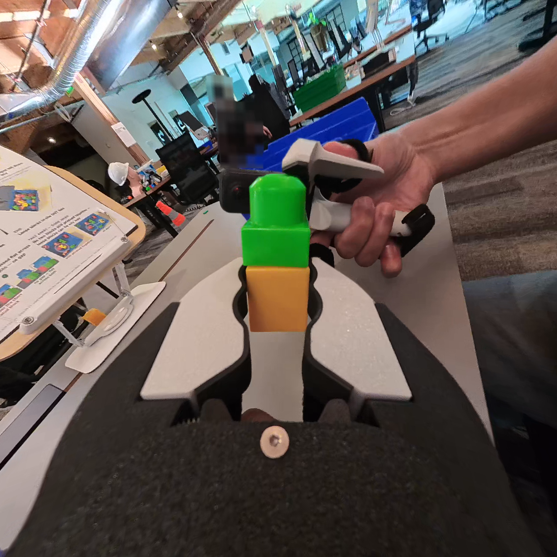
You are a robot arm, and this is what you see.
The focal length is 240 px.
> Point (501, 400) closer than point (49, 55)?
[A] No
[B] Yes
[B]
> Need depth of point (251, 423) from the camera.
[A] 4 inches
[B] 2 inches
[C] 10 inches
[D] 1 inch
[B]
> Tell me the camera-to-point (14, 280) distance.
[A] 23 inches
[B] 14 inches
[B]
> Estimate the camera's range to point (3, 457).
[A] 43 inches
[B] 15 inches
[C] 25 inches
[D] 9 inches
[B]
